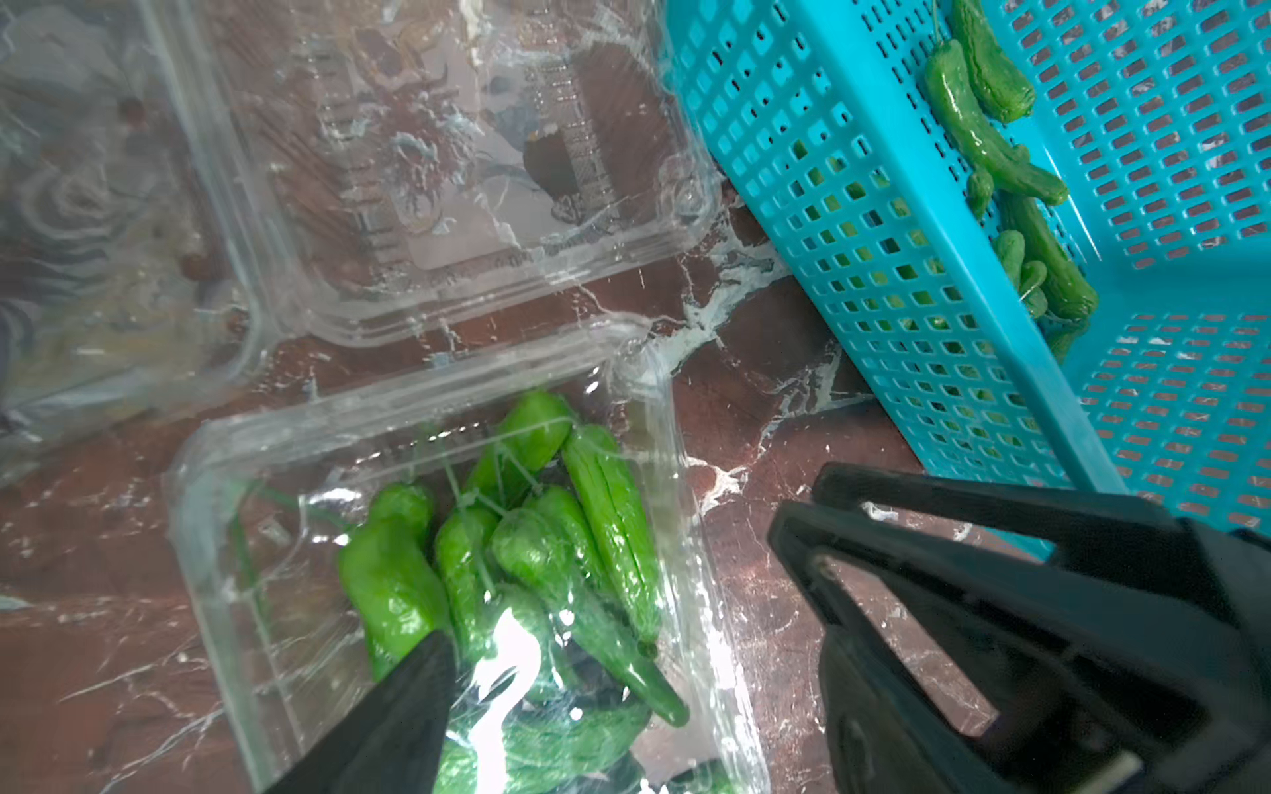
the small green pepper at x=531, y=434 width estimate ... 2.1 centimeters
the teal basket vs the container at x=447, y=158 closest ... the teal basket
